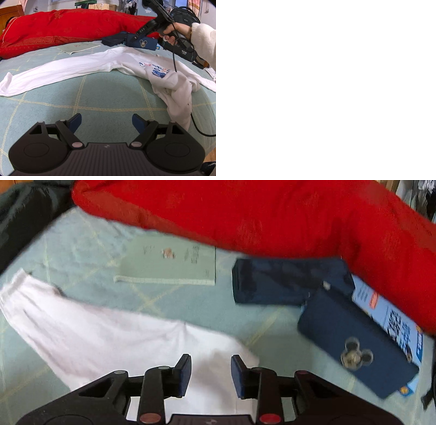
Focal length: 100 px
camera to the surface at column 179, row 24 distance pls roughly 20.0 cm
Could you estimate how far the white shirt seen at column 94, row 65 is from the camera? roughly 32.7 cm
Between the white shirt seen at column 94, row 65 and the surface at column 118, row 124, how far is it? roughly 21.9 cm
